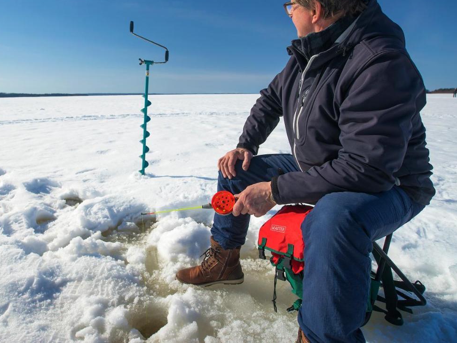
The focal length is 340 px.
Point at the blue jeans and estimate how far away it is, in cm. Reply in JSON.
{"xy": [326, 246], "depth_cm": 82.9}
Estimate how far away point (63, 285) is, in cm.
124.3
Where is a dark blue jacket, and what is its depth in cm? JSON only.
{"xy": [349, 115], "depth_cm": 91.1}
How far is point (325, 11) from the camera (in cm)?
105.0
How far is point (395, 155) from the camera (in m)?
0.850
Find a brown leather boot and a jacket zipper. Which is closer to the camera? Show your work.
Brown leather boot: at (215, 267), depth ≈ 128.1 cm
Jacket zipper: at (301, 105), depth ≈ 111.3 cm
Comparison: 111.3 < 128.1
Answer: jacket zipper
